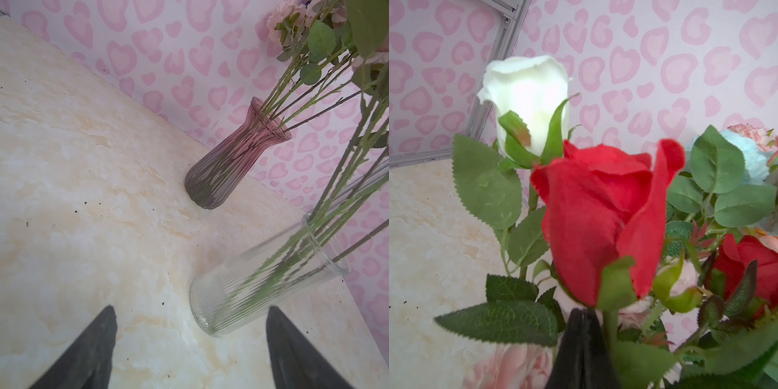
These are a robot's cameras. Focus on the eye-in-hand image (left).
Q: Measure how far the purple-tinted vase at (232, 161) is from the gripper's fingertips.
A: 0.350 m.
